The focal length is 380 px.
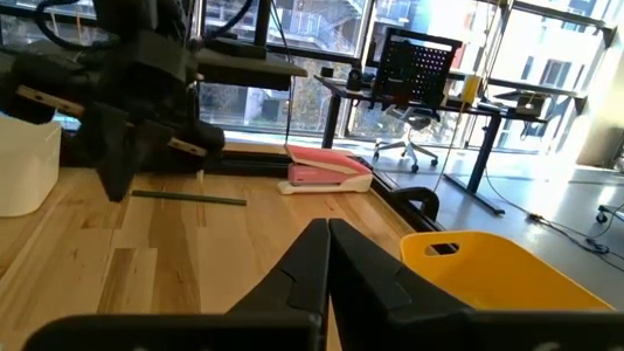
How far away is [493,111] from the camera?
2763 mm

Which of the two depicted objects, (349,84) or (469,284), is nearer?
(469,284)

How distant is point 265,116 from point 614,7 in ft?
13.517

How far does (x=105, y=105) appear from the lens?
0.308 m

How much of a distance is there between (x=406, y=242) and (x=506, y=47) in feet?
14.851

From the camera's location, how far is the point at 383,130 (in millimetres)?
3696

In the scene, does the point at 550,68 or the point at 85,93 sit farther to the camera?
the point at 550,68

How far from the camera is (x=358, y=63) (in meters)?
3.609

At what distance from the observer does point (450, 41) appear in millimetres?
2358

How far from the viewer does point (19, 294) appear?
0.320m

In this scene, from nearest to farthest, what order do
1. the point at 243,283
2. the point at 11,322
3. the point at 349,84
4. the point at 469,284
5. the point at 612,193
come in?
the point at 11,322 < the point at 243,283 < the point at 469,284 < the point at 349,84 < the point at 612,193

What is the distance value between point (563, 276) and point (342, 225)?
35.9 cm

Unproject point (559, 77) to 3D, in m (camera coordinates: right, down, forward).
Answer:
(2.888, -1.144, 4.505)

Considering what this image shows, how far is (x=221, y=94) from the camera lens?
3357 millimetres

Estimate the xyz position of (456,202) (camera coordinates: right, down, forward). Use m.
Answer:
(1.158, 0.220, 3.103)

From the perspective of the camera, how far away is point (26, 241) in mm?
386

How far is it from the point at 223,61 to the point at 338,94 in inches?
59.19

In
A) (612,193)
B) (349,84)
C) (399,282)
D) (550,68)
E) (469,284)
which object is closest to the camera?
(399,282)

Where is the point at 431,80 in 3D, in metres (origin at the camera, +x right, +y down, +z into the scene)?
(0.761, -0.609, 2.437)

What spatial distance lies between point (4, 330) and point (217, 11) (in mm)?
3158

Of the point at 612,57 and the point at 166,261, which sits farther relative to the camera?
the point at 612,57

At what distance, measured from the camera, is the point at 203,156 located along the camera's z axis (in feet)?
1.376

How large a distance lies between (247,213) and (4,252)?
276 millimetres
